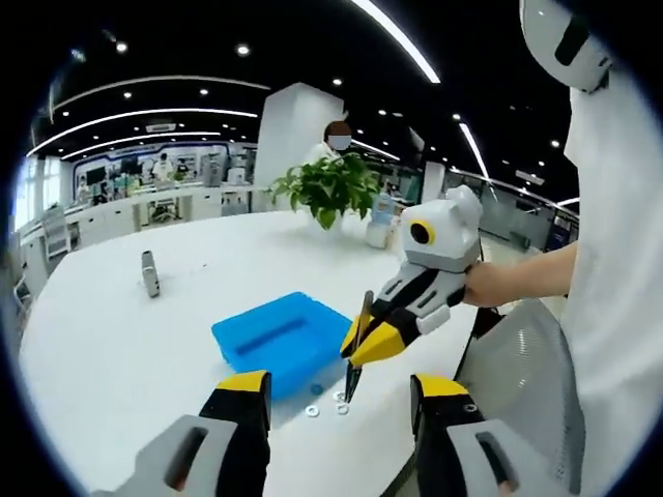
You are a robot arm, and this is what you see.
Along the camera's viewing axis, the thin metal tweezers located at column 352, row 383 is 18.5cm out.
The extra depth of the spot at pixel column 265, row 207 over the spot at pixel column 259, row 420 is 308.0cm.
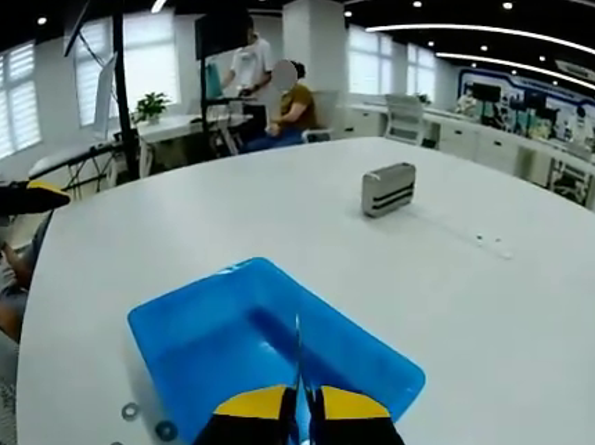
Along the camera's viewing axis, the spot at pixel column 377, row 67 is 498.8cm out.
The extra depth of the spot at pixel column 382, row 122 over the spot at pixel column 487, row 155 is 85.4cm.
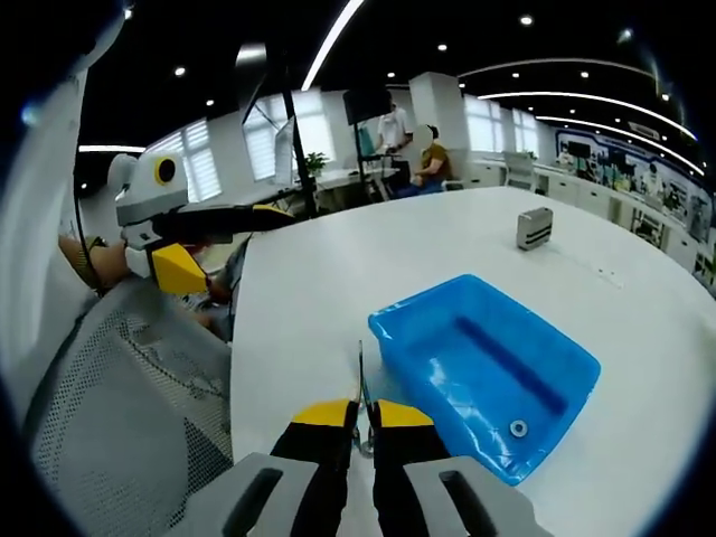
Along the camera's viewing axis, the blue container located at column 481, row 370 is 18.3cm out.
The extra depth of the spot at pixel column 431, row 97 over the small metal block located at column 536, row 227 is 227.9cm.
